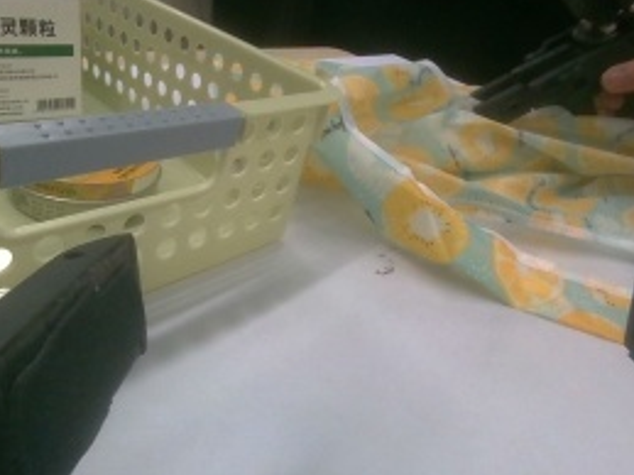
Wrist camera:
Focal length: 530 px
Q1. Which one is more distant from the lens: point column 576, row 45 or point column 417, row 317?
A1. point column 576, row 45

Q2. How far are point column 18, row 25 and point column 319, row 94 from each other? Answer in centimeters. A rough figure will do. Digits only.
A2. 18

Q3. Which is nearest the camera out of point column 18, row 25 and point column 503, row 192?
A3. point column 18, row 25

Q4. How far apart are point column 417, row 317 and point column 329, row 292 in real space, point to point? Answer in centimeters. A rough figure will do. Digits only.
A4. 4

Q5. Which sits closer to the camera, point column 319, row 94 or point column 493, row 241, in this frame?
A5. point column 319, row 94

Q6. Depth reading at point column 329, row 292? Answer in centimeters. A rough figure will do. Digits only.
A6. 25

